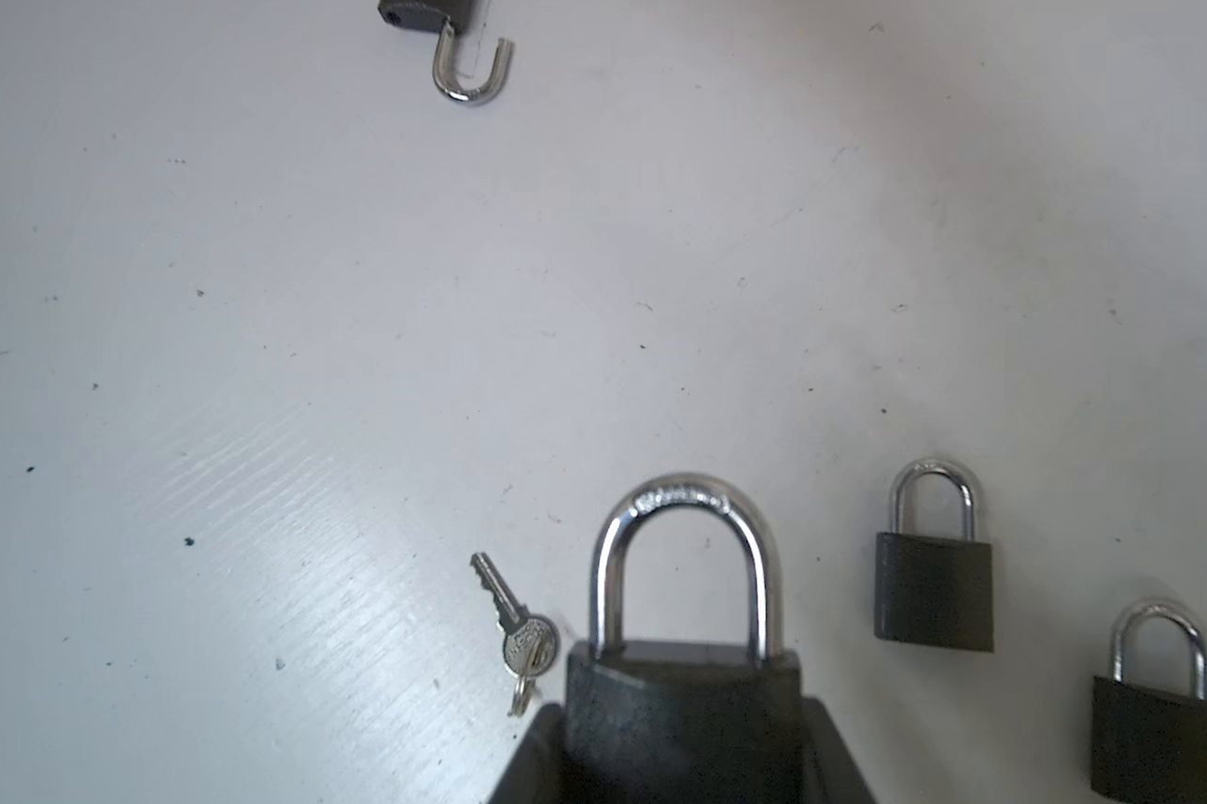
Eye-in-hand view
1. Were the dark lock at pixel <933, 595> swapped with the held lock at pixel <679, 802>, would the dark lock at pixel <933, 595> move toward the right side of the frame?
No.
2. If you packed items into a bag while scanning the picture left to right, would the held lock at pixel <679, 802> go in after the dark lock at pixel <933, 595>?
No.
3. If the camera moved only as far as the dark lock at pixel <933, 595> is away, would it still fall short of the held lock at pixel <679, 802>?
No.
